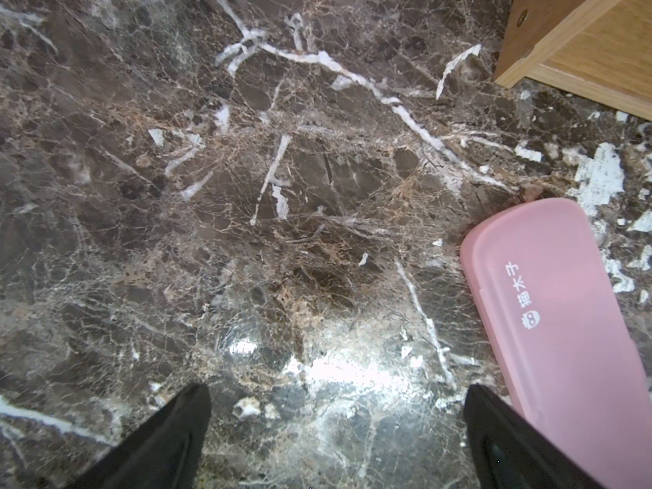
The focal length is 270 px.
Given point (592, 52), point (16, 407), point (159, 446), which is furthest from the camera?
point (16, 407)

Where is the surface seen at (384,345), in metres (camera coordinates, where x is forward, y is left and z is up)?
(0.173, -0.037, -0.060)

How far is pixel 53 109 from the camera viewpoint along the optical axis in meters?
0.167

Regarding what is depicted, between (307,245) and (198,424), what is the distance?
0.101 meters

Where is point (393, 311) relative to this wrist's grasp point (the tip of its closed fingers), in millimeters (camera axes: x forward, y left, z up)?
(77, -39, 10)

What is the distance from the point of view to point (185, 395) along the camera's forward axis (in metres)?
0.087

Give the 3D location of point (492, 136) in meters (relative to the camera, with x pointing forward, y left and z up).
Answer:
(0.171, -0.107, 0.065)

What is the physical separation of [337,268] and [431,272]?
60mm

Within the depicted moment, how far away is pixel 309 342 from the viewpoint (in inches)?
6.76

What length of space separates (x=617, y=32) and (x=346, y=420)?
0.267 m

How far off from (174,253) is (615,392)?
0.289 metres

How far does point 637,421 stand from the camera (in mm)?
170

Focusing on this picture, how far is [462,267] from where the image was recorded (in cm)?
17.2

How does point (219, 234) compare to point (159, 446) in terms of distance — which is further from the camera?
point (219, 234)

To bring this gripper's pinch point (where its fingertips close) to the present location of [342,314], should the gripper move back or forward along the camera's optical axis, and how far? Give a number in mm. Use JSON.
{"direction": "forward", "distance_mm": 77}

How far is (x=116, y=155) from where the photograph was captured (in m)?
0.168

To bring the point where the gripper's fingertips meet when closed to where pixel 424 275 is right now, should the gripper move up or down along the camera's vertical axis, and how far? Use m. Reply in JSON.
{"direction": "up", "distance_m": 0.032}

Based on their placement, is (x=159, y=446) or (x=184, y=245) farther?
(x=184, y=245)

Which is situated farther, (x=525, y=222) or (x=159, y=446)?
(x=525, y=222)

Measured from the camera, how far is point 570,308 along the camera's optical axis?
0.538 ft

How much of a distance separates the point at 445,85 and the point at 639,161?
13.8 cm

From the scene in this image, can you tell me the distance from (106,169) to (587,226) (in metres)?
0.294

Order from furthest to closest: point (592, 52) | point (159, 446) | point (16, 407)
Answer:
point (16, 407) → point (592, 52) → point (159, 446)

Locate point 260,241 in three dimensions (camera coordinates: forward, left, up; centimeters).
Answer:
(17.0, 4.0, 0.2)

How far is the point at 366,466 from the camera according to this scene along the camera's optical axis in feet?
0.574

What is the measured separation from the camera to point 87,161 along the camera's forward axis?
0.168 m

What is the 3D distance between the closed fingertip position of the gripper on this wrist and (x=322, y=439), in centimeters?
10.2
